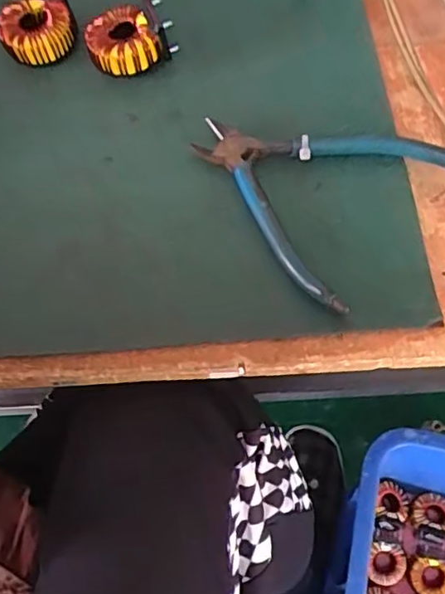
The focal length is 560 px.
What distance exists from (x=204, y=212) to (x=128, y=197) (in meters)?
0.046

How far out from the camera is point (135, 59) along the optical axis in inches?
14.24

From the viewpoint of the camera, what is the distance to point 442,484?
1.983ft

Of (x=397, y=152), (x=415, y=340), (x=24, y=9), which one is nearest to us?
(x=415, y=340)

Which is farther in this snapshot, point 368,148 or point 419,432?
point 419,432

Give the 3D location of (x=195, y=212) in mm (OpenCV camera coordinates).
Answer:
(-16, -50, 335)

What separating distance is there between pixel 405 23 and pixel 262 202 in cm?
18.3

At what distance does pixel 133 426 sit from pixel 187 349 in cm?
5.6

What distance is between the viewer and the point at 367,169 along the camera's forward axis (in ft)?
1.093

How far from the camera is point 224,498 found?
0.306 metres

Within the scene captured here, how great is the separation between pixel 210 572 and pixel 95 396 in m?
0.114

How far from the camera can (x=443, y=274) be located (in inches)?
11.88

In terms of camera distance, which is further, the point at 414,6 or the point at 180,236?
the point at 414,6

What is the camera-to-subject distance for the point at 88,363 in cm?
29.1

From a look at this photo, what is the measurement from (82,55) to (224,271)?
0.177 metres

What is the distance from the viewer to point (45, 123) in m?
0.371

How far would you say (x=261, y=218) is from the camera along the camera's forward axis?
31.1cm

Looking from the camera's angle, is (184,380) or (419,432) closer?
(184,380)

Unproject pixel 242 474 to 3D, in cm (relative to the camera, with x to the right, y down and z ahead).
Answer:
(1.1, 10.1, 31.5)

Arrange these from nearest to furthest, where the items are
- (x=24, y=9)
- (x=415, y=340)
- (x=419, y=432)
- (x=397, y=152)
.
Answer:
(x=415, y=340) → (x=397, y=152) → (x=24, y=9) → (x=419, y=432)

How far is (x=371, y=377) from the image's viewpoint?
0.813m

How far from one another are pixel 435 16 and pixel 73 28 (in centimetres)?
24.4

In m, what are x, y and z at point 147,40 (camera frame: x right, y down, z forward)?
(-0.047, -0.159, 0.355)
